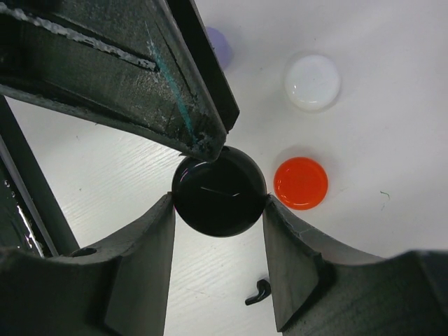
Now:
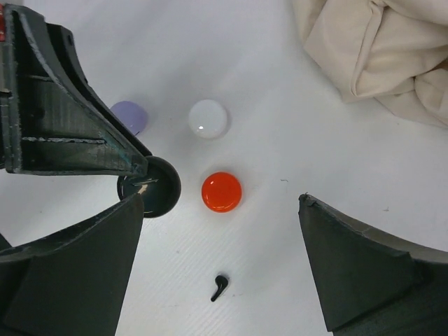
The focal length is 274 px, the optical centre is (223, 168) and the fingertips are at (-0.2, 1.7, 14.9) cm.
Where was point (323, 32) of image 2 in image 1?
out of view
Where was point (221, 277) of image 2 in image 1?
[265, 282]
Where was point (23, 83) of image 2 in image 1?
out of view
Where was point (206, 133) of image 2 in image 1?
[304, 102]
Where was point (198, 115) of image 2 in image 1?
[301, 75]
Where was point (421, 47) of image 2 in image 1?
out of view
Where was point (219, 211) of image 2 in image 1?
[290, 206]
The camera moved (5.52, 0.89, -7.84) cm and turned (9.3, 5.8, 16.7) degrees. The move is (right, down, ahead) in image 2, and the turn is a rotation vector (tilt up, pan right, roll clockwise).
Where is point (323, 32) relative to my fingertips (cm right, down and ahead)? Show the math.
Match in image 1: out of view, so can't triangulate
Depth ≈ 28.5 cm
Right of the camera ≈ 10.5 cm
Down from the camera ≈ -14.3 cm
Offset = (right, down, depth) − fingertips = (10.5, -14.3, 28.5) − (-0.2, 1.7, 14.9) = (10.7, -16.0, 13.6) cm
If I closed now, would that point be between the fingertips? no
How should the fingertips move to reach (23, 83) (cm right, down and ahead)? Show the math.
Match in image 1: out of view, so can't triangulate
Depth ≈ 16.2 cm
Right of the camera ≈ -12.0 cm
Down from the camera ≈ -5.1 cm
Offset = (right, down, depth) − fingertips = (-12.0, -5.1, 16.2) − (-0.2, 1.7, 14.9) = (-11.8, -6.8, 1.3) cm
If I closed now, would that point be between the fingertips? no
